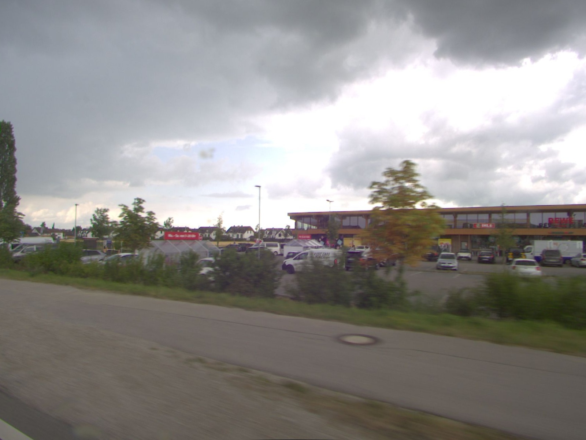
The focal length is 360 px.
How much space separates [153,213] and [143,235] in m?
1.30

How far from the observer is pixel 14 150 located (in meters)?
50.5

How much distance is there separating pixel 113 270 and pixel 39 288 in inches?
231

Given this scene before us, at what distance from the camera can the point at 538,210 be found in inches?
2366

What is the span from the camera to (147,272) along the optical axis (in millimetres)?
16344

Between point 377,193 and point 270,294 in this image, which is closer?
point 377,193

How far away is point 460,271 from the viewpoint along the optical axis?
29.8m

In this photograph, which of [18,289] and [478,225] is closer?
[18,289]

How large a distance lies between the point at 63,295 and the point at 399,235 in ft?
35.3

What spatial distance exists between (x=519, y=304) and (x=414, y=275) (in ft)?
60.2

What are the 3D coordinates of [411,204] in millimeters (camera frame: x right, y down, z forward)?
(4062, -503, 12321)

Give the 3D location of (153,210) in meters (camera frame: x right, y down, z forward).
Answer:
(-7.79, -0.50, 20.09)

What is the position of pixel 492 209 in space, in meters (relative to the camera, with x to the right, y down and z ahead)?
(34.62, -1.71, 62.29)

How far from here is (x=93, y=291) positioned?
11.0m

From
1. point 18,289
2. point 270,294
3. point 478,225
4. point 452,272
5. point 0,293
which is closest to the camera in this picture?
point 0,293

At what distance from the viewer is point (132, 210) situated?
19.7m

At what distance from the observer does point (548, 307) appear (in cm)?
860

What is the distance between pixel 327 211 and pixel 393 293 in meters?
68.0

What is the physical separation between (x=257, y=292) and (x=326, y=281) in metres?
4.40

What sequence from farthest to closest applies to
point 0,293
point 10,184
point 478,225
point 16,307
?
point 478,225, point 10,184, point 0,293, point 16,307

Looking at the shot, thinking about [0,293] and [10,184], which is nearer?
[0,293]

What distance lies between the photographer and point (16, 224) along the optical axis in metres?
27.3

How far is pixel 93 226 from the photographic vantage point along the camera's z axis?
6050 cm
